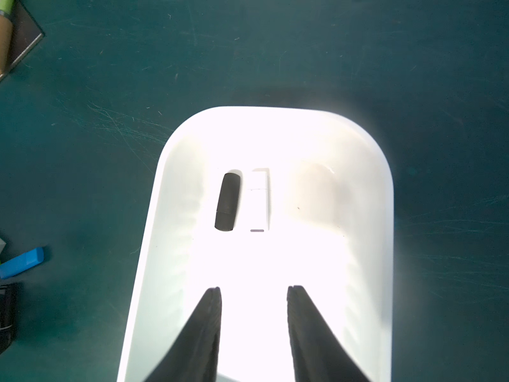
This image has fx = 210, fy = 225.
1. How far is the blue drive displaced sideways from the gripper fingers? Use centimeters.
Left 24.3 centimeters
2. How much reach is still needed along the approach axis to get level with the blue drive? Use centimeters.
Approx. 11.4 centimeters
